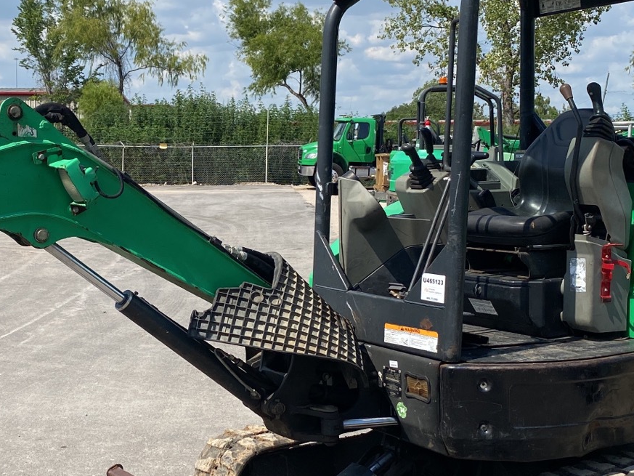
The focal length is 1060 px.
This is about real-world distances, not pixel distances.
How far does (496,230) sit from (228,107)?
38.9 m

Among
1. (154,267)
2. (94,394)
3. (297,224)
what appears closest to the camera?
(154,267)

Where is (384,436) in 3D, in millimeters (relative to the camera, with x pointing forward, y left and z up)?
(5251, -327, -977)

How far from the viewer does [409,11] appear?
19.2ft

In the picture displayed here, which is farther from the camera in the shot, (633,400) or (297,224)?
(297,224)

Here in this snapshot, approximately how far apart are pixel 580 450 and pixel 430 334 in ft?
2.97

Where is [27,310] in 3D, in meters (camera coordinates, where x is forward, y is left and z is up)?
(12.52, 3.51, -0.88)

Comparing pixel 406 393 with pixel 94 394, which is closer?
pixel 406 393

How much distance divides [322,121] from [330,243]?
24.3 inches

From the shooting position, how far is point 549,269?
524 cm

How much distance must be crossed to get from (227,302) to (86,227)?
0.72m

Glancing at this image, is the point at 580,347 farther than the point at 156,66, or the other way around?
the point at 156,66

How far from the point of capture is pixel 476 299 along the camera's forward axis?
5.41m

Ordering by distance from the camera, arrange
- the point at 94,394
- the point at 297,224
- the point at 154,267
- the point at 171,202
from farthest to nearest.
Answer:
the point at 171,202
the point at 297,224
the point at 94,394
the point at 154,267

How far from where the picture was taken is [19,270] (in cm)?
1594

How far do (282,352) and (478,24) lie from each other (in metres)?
1.59

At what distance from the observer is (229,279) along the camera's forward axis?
4.68 meters

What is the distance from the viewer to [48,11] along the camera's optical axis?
60.7 meters

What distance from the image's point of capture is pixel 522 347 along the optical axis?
196 inches

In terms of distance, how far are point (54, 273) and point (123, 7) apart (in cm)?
4519

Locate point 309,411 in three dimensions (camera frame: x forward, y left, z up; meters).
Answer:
(4.88, 0.04, -0.80)

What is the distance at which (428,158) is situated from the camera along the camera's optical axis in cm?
596

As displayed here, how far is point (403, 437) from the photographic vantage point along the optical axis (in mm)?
5022
